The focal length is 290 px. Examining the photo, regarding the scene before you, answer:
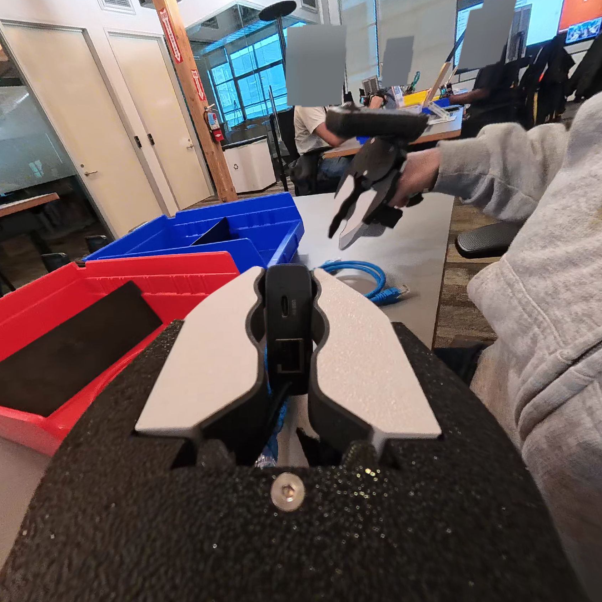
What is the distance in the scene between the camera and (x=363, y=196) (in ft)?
1.260

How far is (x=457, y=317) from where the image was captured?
135.4cm

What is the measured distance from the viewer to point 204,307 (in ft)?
0.322

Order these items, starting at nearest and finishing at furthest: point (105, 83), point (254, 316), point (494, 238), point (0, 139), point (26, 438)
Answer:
1. point (254, 316)
2. point (26, 438)
3. point (494, 238)
4. point (0, 139)
5. point (105, 83)

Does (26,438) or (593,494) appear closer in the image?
(593,494)

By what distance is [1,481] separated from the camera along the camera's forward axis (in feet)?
0.791

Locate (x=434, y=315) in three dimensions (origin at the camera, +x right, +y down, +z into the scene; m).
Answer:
(0.142, 0.014, 0.318)

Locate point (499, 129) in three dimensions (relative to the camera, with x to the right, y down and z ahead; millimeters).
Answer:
(237, -207, 353)

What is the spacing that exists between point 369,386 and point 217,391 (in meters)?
0.038

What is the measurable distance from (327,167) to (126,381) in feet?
7.166

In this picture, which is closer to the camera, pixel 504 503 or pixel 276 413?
pixel 504 503

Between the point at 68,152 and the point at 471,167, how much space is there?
4.388 m

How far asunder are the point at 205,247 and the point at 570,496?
35.4 cm

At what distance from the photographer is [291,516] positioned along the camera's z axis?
0.157ft

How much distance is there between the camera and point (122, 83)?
368.0 centimetres

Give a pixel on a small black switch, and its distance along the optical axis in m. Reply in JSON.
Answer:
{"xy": [289, 321], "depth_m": 0.111}

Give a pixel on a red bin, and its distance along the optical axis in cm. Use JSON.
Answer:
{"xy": [164, 276], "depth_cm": 35.4}

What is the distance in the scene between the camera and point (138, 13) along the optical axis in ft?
12.332

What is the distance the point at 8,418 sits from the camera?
0.159 meters
